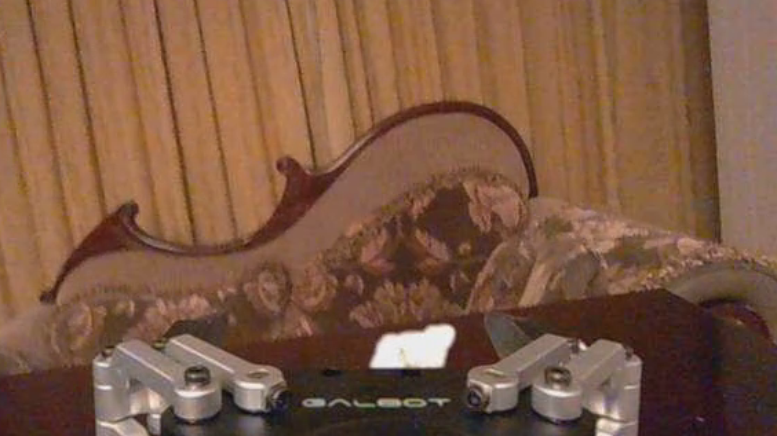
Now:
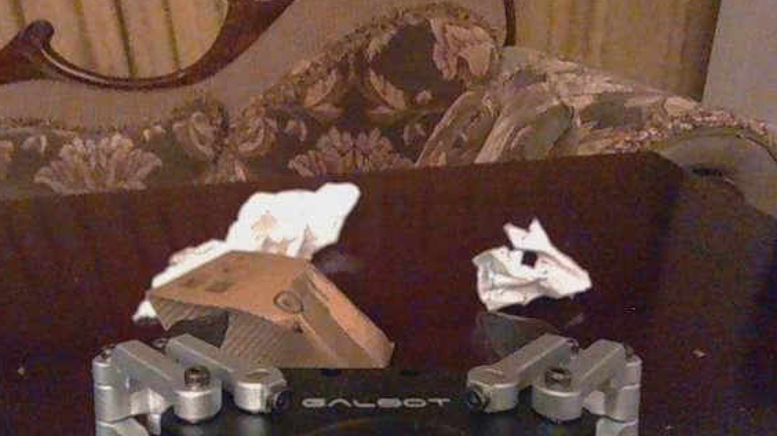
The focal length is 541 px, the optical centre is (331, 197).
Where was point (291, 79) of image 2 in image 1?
[346, 239]
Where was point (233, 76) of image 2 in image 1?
[292, 239]
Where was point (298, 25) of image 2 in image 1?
[347, 193]
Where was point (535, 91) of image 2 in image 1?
[563, 239]
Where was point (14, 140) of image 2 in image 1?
[106, 306]
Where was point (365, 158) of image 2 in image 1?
[418, 306]
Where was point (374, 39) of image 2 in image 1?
[416, 202]
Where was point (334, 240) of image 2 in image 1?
[442, 365]
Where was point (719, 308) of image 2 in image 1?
[714, 394]
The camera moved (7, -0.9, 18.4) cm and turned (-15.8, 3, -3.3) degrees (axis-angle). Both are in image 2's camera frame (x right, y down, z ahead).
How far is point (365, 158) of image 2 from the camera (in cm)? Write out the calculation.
Match in image 1: (418, 306)
Lens distortion: small
Without the rotation = (418, 306) rotated by (15.8, -3, 3.3) degrees = (386, 159)
Shift in x = 386 - 365 = 21 px
Pixels from centre = 386 - 331 = 55 px
Depth = (focal length · move right - pixels from centre · move ahead) / shift = (541 · 7 - 55 · 18.4) / 21 = (3787 - 1012) / 21 = 2775 / 21 = 132.1 cm
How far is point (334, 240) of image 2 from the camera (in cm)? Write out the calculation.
Match in image 1: (442, 365)
Lens distortion: small
Without the rotation = (442, 365) rotated by (15.8, -3, 3.3) degrees = (403, 215)
Shift in x = 403 - 334 = 69 px
Pixels from centre = 403 - 331 = 72 px
Depth = (focal length · move right - pixels from centre · move ahead) / shift = (541 · 7 - 72 · 18.4) / 69 = (3787 - 1324.8) / 69 = 2462.2 / 69 = 35.7 cm
